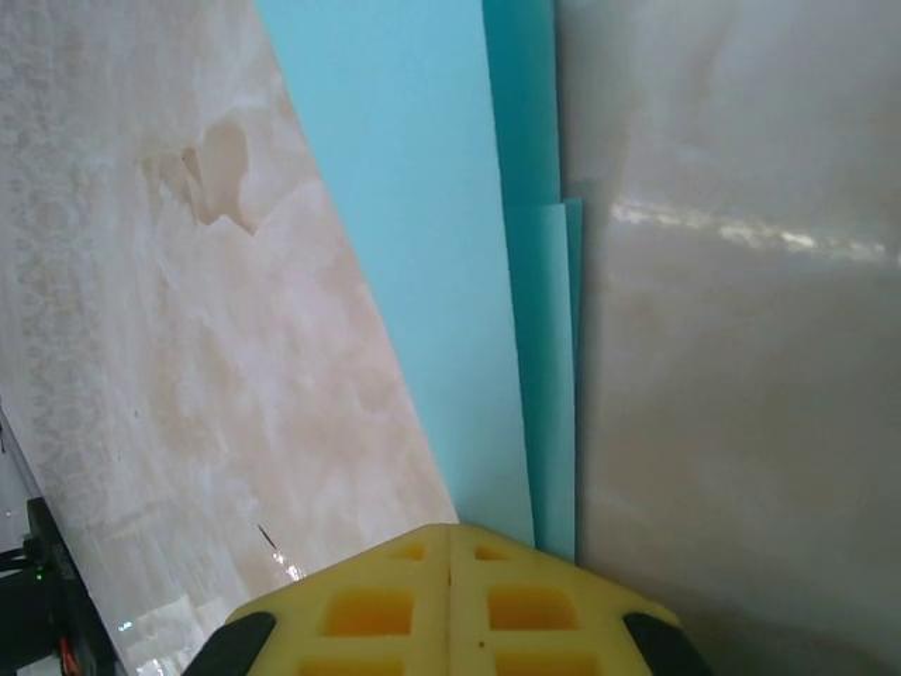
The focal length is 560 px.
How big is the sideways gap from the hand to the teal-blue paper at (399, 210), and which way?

left: 0.8 centimeters

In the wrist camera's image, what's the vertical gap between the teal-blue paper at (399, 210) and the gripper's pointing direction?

up: 5.5 centimeters

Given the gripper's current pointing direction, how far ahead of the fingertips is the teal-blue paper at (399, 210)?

1.3 centimeters

